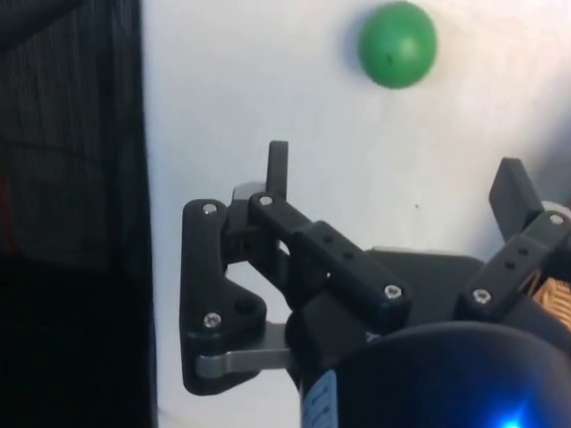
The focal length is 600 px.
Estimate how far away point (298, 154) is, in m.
0.396
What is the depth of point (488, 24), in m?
0.340
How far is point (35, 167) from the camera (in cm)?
131.0
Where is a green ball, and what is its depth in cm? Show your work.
Pixel: (396, 42)
Endpoints: (358, 45), (436, 45)
Apparent size = 436 - 358 = 78 px
Real size ≈ 4.0 cm
Depth = focal length * real size / apparent size = 600 * 4.0 / 78 = 30.8 cm
